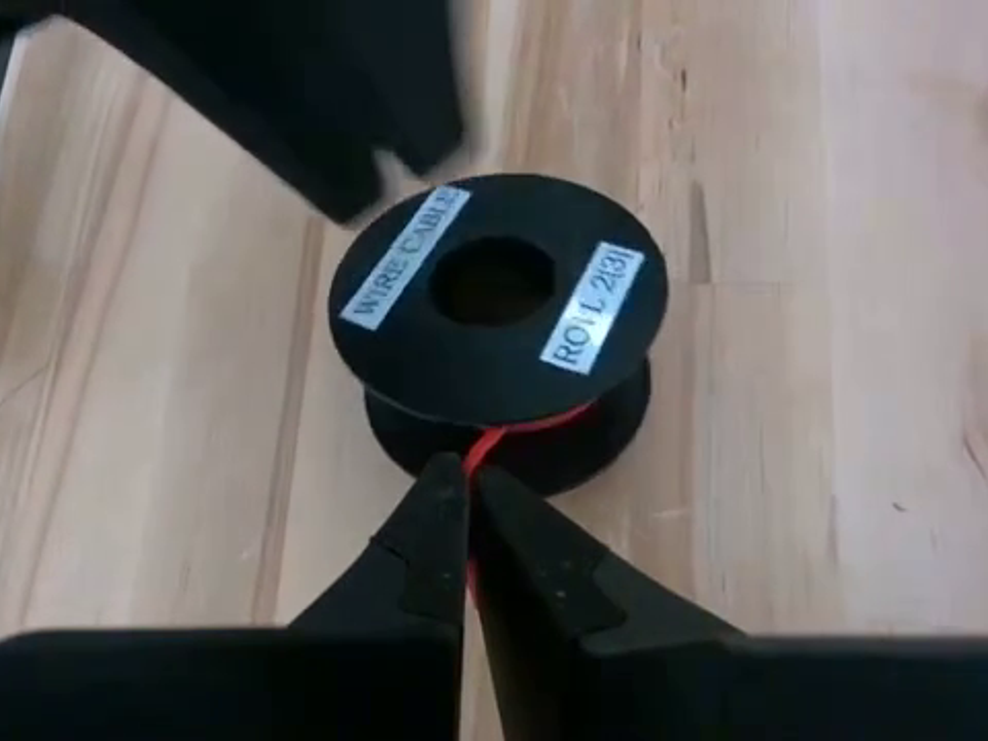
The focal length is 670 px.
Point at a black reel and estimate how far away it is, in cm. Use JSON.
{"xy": [501, 285], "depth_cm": 14.5}
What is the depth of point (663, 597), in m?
0.065
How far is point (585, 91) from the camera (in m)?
0.186
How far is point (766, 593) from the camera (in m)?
0.147
